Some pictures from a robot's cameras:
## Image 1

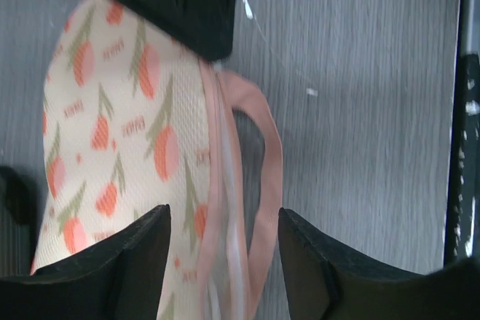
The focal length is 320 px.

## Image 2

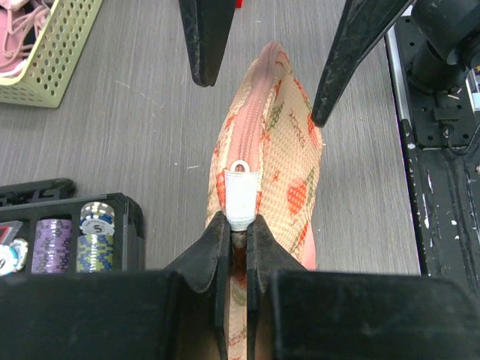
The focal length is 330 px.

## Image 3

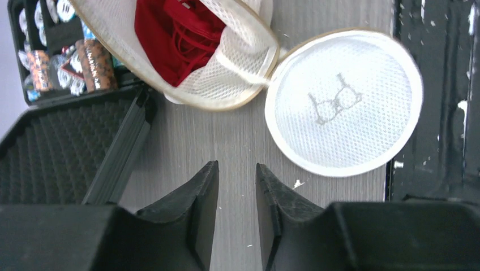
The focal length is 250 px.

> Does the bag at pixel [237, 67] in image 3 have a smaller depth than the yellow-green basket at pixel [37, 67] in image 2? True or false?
True
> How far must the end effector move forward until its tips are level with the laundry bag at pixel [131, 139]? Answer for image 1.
5.8 cm
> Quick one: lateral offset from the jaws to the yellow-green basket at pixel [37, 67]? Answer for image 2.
27.7 cm left
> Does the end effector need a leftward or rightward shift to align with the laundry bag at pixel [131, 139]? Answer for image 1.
Left
